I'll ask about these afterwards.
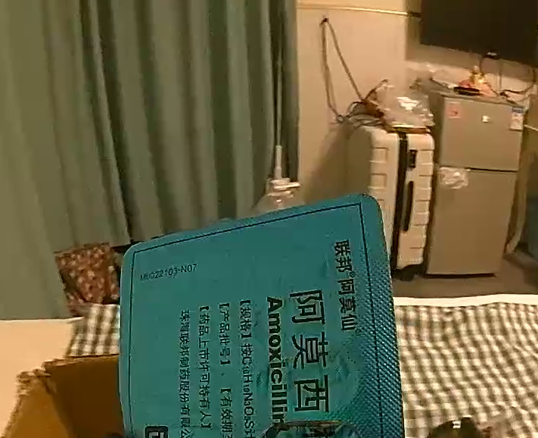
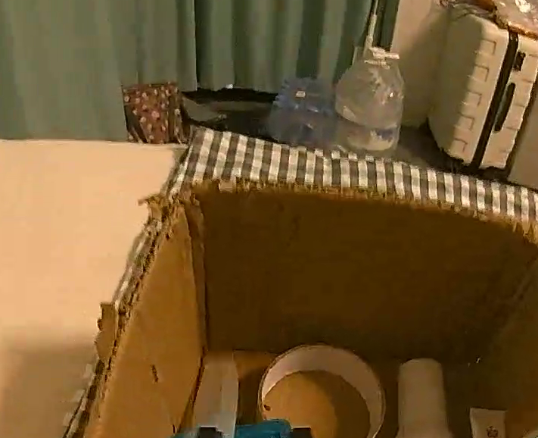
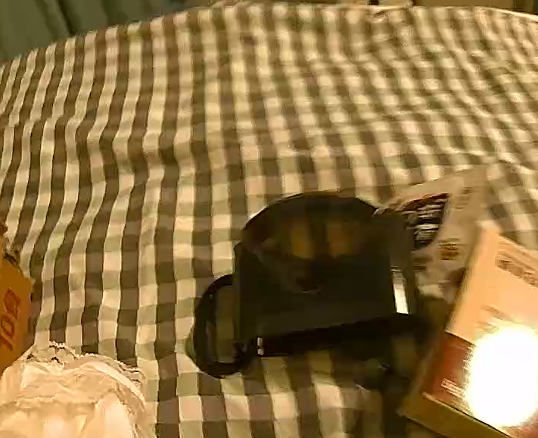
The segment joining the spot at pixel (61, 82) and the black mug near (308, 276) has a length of 0.9 ft.
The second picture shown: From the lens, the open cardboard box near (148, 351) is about 0.6 ft away.
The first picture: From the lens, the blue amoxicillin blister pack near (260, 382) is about 0.3 ft away.
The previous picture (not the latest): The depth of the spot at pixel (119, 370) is 0.5 ft.
